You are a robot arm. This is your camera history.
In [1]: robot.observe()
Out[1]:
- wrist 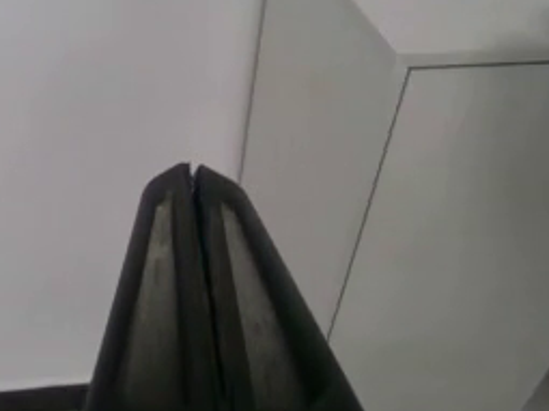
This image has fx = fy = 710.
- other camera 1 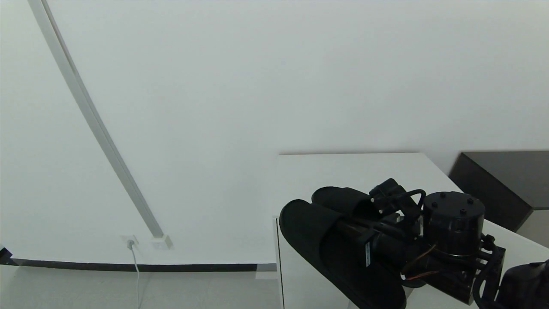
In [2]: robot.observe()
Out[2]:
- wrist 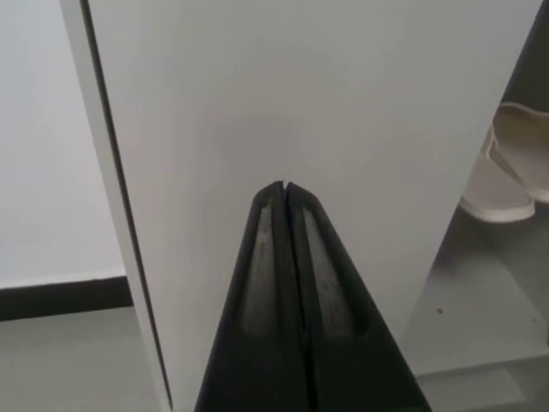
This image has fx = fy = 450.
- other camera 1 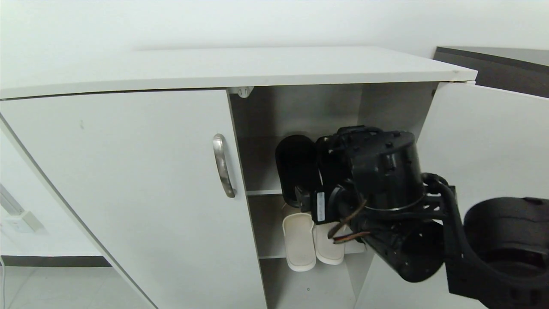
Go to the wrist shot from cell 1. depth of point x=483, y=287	635 millimetres.
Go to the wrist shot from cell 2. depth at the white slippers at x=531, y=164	482 millimetres.
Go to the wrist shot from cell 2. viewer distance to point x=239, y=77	237 millimetres.
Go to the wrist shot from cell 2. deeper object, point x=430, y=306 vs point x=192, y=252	Point x=430, y=306.
